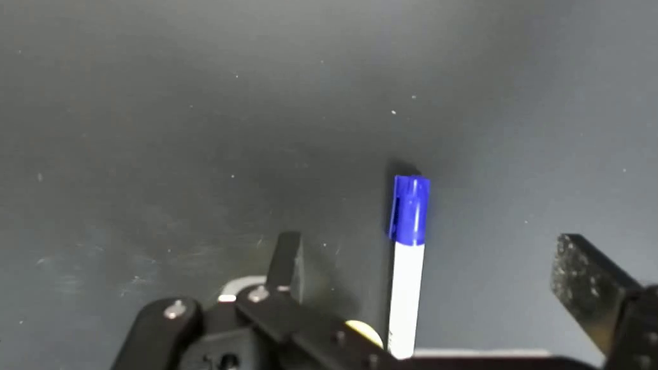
The maximum extent of the blue cap is roughly 1.5 inches.
The real-world width of the blue cap is close to 0.8 inches.
